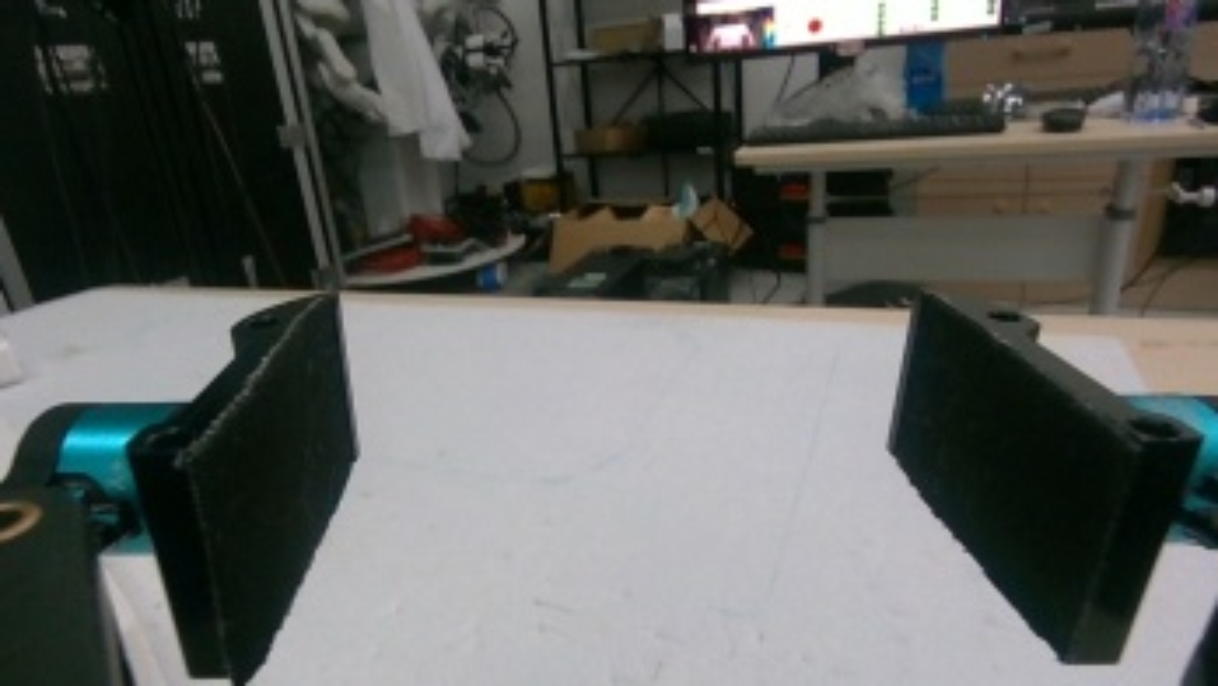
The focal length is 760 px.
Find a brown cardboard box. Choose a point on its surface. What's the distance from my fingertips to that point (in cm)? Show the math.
Where the fingertips would meet: at (623, 424), depth ≈ 11.2 cm
Brown cardboard box: at (603, 225), depth ≈ 260.2 cm
Forward = object depth - fingertip depth = 260.2 - 11.2 = 249.0 cm
Right of the fingertips ≈ 13.0 cm
Down from the fingertips ≈ -53.2 cm
Total distance = √(forward² + right² + down²) = √(249.0² + 13.0² + (-53.2)²) = 255.0 cm
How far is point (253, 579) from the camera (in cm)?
8.1
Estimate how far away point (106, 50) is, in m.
1.449
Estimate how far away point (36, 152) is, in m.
1.548
